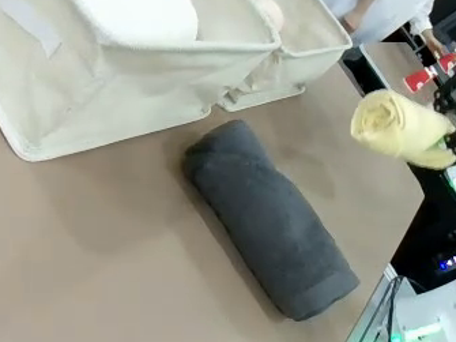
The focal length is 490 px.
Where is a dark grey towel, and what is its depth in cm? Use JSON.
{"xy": [278, 233], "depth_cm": 46.7}
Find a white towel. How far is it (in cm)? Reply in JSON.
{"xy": [135, 15], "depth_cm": 44.1}
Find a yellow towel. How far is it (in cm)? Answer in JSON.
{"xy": [395, 127], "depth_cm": 59.7}
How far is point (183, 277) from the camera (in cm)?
43.7
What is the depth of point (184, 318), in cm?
41.6
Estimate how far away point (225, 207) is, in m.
0.476
